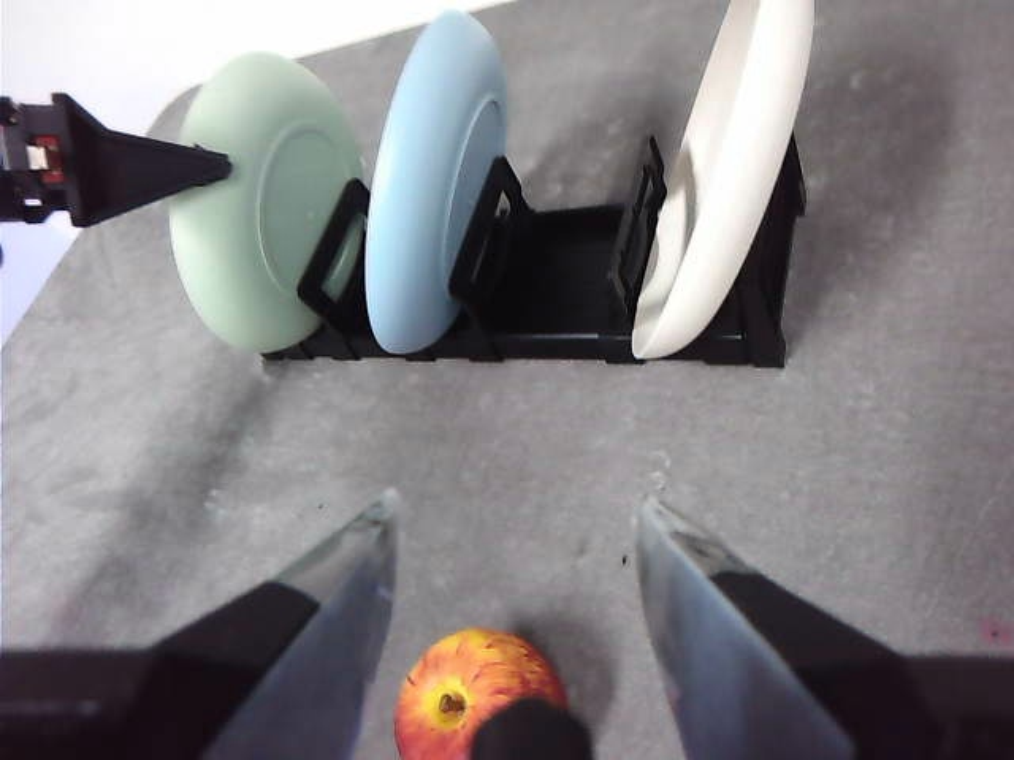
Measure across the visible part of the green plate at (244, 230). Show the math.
Physical size ≈ 18.4 cm
Edges: (219, 335), (297, 63)
Size in pixels = √((297 - 219)² + (335 - 63)²) = 283 px
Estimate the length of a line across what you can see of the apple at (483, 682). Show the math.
Physical size ≈ 7.1 cm
Edges: (394, 731), (539, 653)
Size in pixels = √((539 - 394)² + (731 - 653)²) = 165 px
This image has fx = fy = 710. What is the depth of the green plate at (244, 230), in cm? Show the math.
Distance from the camera = focal length · physical size / size in pixels = 710 · 18.4 / 283 = 46.2 cm
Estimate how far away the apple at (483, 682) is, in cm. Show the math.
Distance from the camera = focal length · physical size / size in pixels = 710 · 7.1 / 165 = 30.6 cm
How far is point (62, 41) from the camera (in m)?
0.880
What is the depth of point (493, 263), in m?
0.480
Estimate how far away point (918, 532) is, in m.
0.315
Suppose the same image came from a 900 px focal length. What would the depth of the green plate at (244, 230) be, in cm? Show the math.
Distance from the camera = focal length · physical size / size in pixels = 900 · 18.4 / 283 = 58.5 cm
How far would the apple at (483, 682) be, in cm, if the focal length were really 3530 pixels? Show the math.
Distance from the camera = focal length · physical size / size in pixels = 3530 · 7.1 / 165 = 151.9 cm
